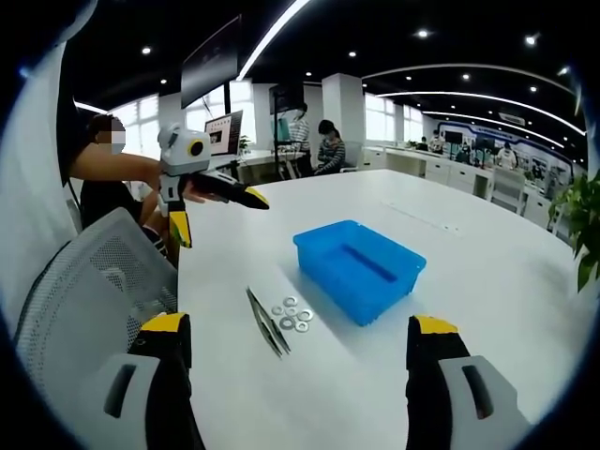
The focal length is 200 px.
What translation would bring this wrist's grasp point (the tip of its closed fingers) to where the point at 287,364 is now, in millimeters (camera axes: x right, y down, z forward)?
(-18, 75, 41)

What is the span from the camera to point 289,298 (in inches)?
10.04

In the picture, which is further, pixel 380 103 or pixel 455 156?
pixel 380 103

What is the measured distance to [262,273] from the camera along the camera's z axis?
1.008 ft

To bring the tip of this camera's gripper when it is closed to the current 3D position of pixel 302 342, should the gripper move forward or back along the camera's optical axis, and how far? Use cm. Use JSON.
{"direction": "forward", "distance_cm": 6.6}

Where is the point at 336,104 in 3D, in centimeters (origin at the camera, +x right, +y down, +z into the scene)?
(78.5, -278.6, 375.1)

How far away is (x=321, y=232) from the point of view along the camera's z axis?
32.5 centimetres

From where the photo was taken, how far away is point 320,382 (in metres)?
0.15

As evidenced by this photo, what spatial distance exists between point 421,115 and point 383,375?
7869 millimetres

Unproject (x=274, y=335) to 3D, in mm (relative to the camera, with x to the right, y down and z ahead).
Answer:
(-30, 121, 201)

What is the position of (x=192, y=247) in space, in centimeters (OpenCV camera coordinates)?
(-23.6, 3.9, 38.5)

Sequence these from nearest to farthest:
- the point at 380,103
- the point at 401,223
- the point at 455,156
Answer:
the point at 401,223 < the point at 455,156 < the point at 380,103

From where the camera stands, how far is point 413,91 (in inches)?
149.02

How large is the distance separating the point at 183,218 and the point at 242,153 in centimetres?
308.8

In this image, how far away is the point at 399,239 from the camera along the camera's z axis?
0.38 metres

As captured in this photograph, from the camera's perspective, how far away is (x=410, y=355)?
7.1cm

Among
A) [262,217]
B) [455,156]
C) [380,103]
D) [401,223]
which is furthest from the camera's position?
[380,103]

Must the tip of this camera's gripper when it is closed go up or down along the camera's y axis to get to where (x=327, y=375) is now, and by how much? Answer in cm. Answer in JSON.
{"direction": "down", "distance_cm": 8.0}

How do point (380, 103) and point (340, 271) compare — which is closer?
point (340, 271)

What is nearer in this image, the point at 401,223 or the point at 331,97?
the point at 401,223

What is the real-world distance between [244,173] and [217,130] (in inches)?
96.18

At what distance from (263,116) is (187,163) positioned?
15.015 feet

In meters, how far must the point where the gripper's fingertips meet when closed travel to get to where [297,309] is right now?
0.12

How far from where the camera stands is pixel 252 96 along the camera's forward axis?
12.158 ft

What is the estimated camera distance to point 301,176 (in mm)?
2606

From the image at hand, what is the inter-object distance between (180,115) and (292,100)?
10.551 ft

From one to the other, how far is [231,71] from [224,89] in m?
0.26
